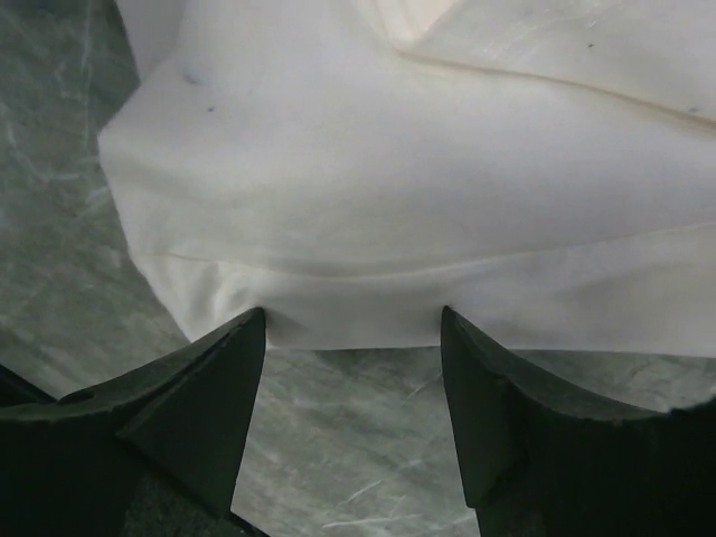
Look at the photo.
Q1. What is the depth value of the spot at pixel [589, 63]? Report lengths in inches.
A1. 4.1

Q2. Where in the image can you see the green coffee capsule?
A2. not in frame

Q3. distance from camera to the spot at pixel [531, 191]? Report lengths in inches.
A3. 4.6

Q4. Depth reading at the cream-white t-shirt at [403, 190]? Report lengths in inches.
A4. 4.9

